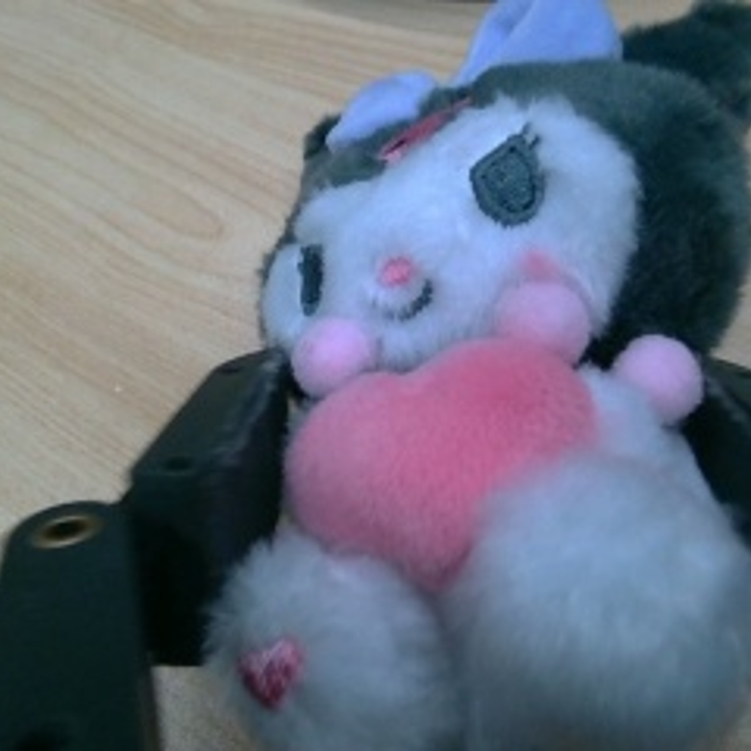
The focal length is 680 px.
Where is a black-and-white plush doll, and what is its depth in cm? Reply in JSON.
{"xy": [499, 596], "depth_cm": 5.5}
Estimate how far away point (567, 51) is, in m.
0.091
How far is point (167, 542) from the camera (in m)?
0.067
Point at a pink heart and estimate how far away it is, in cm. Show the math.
Pixel: (414, 439)
Endpoints: (333, 542), (530, 345)
Size in pixels = √((530 - 333)² + (542 - 345)²) = 279 px
Actual size ≈ 2.7 cm
Depth = focal length · actual size / size in pixels = 680 · 2.7 / 279 = 6.6 cm
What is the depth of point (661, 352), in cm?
8.0
